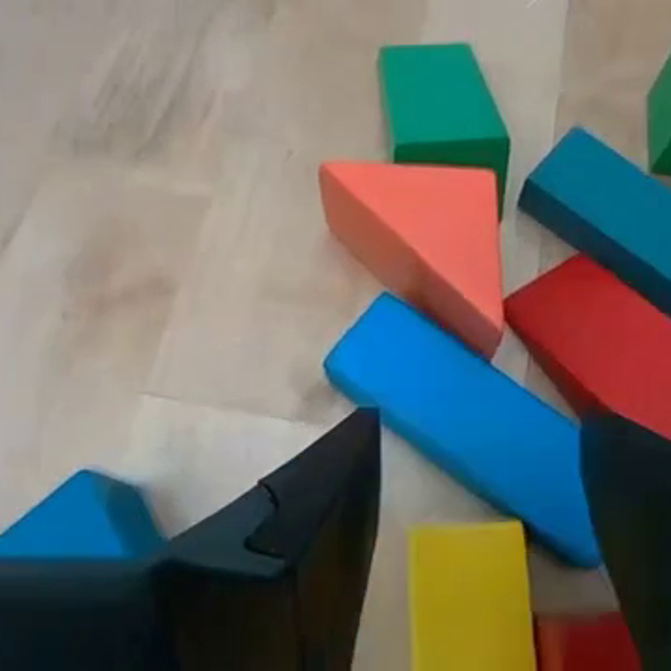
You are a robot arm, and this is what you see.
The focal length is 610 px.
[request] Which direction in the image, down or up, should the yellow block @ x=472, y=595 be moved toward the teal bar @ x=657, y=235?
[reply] up
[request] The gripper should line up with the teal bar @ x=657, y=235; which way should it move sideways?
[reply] right
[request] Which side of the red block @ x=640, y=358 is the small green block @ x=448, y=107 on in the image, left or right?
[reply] left
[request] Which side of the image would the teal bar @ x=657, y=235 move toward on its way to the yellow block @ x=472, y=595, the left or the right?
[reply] left
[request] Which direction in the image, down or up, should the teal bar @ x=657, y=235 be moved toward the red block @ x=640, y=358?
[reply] down
